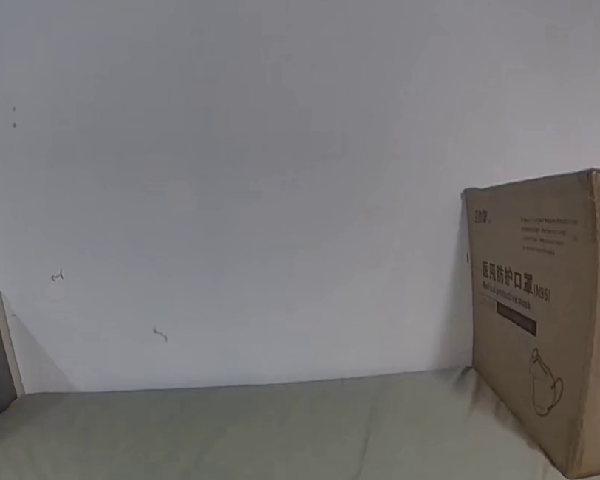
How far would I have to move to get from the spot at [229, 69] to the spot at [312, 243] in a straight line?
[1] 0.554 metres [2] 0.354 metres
1
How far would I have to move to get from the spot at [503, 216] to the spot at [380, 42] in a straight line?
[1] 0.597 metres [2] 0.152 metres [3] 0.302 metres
1
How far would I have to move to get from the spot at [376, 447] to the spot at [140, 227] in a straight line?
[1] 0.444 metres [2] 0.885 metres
2
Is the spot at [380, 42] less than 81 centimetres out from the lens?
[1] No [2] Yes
1
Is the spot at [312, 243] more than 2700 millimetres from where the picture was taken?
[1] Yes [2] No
2
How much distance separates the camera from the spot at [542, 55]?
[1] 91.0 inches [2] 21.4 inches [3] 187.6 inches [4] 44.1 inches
4
